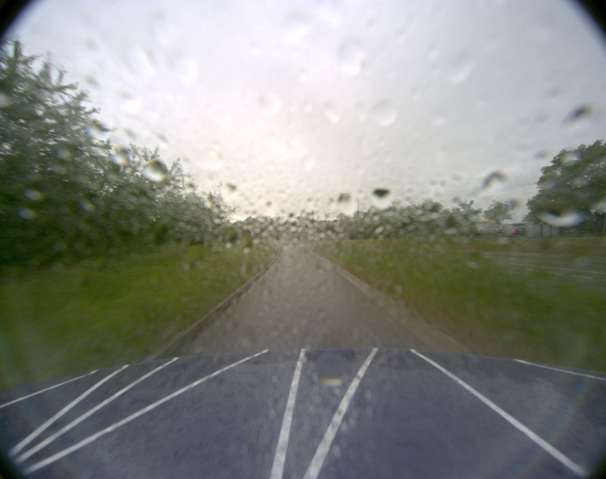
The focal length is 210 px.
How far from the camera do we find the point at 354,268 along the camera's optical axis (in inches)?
376

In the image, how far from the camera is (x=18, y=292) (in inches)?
122

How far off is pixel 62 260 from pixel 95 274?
5.82 metres

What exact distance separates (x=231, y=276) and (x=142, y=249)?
10.4m

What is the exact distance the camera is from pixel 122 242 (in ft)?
41.8

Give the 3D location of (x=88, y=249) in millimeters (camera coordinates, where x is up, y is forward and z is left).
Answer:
(-381, 10346, 10496)

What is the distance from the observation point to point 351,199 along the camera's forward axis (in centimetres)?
3667

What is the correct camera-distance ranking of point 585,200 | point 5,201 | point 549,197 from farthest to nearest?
1. point 549,197
2. point 585,200
3. point 5,201

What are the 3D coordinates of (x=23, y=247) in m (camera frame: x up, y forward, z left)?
(-0.18, 6.70, 8.84)

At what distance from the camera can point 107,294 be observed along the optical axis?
13.2 feet

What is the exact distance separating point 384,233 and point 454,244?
97.1 ft

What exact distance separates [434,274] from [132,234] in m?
13.1

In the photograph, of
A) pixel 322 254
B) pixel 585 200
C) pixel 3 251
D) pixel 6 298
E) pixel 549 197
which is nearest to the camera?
pixel 6 298

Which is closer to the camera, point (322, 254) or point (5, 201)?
point (5, 201)

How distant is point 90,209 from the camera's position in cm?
808

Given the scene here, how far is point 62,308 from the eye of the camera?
356 centimetres

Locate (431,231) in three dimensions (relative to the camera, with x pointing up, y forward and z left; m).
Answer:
(1.87, 38.60, -23.05)

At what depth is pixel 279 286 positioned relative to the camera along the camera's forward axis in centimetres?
786

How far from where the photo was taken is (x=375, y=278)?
6.80 m

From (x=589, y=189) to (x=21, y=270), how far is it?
40.0 metres

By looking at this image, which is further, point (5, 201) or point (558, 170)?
point (558, 170)

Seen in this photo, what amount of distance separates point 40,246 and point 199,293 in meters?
7.16

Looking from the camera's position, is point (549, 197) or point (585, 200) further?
point (549, 197)
